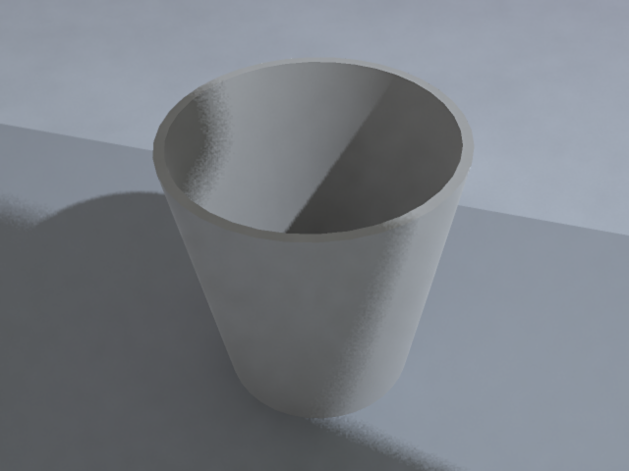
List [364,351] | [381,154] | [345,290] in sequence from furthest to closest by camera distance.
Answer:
[381,154] → [364,351] → [345,290]

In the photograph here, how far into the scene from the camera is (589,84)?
1.302ft

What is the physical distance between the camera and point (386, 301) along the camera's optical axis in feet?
0.684

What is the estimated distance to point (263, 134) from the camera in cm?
25.3

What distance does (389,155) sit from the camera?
25.1 cm

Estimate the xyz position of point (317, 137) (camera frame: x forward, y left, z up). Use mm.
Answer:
(258, -1, 32)

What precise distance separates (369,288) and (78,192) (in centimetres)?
18.5

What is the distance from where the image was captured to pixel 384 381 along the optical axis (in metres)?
0.247

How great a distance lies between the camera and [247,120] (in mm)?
248

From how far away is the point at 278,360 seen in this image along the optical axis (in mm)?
225

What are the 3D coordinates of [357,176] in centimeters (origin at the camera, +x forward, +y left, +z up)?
(26.3, -1.4, 2.0)

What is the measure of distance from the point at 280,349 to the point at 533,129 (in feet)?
0.668

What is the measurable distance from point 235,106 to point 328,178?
0.043 metres

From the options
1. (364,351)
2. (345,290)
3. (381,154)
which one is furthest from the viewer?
(381,154)

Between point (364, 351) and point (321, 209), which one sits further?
point (321, 209)

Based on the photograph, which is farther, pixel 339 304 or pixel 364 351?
pixel 364 351

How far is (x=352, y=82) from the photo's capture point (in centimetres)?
24.6

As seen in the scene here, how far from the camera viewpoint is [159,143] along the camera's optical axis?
213 mm

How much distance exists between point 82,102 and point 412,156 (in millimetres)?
216

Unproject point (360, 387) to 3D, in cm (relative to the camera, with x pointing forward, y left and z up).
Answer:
(23.9, -1.4, -4.6)

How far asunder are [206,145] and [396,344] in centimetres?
8.3

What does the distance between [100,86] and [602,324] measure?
0.272m

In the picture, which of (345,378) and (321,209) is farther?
(321,209)
